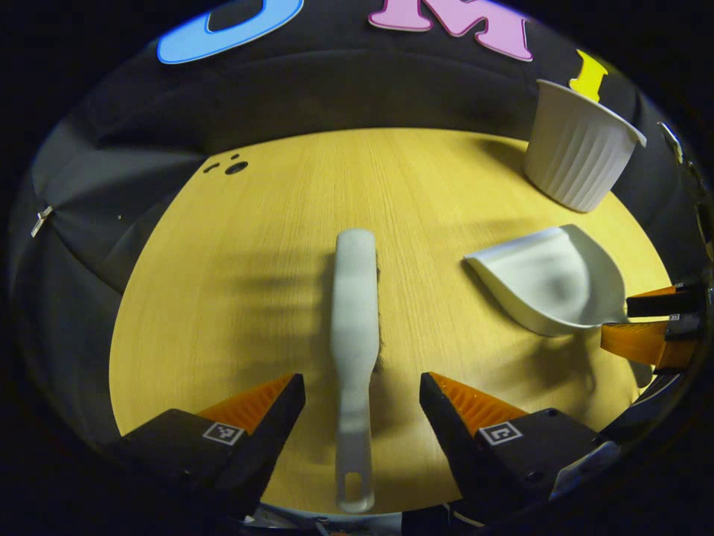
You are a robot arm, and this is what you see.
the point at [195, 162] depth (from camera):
47 cm.
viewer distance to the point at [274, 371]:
19 cm.
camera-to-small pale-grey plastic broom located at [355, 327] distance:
16 cm.
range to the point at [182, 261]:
28 cm.
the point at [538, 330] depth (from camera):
18 cm.
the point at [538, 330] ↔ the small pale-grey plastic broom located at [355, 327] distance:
19 cm.
